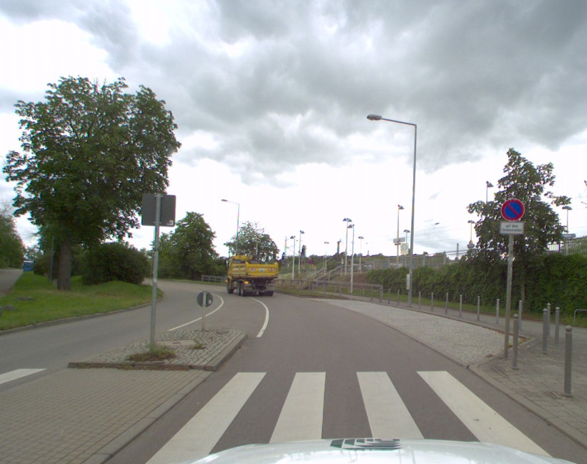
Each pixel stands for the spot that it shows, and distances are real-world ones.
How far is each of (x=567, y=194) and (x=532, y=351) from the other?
1740 centimetres

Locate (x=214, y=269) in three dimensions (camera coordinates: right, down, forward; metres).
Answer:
(-12.50, 6.38, 73.24)

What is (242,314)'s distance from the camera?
18.2 metres

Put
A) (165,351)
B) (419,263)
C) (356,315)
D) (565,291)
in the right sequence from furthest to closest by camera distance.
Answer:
(419,263) > (565,291) > (356,315) > (165,351)

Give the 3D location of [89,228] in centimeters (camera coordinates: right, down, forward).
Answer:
(-1311, -5, 3080)

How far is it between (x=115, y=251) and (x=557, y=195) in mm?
33508

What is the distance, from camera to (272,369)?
7201 mm

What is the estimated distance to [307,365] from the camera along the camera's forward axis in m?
7.45

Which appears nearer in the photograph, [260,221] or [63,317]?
[63,317]

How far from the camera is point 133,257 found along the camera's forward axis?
39.2m

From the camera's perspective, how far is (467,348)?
838cm

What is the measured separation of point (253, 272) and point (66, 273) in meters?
11.8

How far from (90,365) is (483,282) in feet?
82.3

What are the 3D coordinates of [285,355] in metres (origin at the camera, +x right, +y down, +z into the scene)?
(-0.12, 2.48, 8.52)

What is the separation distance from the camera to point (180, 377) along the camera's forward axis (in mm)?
6734

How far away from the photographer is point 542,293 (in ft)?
74.3

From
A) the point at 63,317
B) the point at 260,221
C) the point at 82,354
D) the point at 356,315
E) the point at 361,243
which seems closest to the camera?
the point at 82,354

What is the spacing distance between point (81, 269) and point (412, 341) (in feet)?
140

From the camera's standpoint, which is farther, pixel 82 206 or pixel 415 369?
pixel 82 206

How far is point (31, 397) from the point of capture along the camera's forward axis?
19.5 ft

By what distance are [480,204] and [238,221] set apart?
36735mm

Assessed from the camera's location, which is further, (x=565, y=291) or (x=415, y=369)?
(x=565, y=291)

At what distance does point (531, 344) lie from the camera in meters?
8.83
